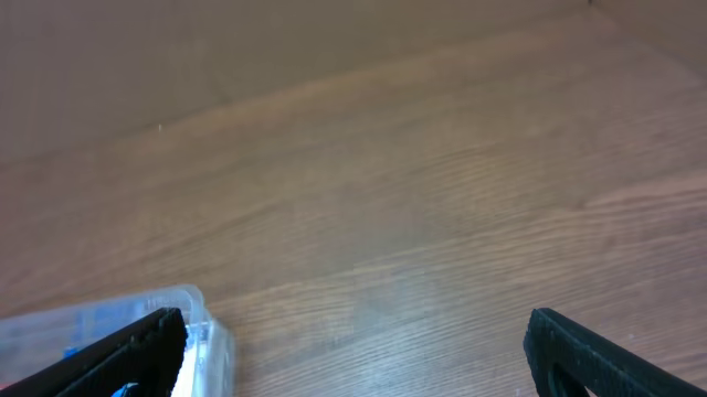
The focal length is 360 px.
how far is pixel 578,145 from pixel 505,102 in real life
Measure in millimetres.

That's roughly 117 millimetres.

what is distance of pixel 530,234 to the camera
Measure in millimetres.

390 millimetres.

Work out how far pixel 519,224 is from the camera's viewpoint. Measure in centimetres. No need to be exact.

The camera is 40 centimetres from pixel 519,224.

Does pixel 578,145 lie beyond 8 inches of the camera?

yes

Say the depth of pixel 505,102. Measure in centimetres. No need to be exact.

I'd estimate 52 centimetres.

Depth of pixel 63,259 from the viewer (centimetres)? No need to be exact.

That's 48 centimetres.

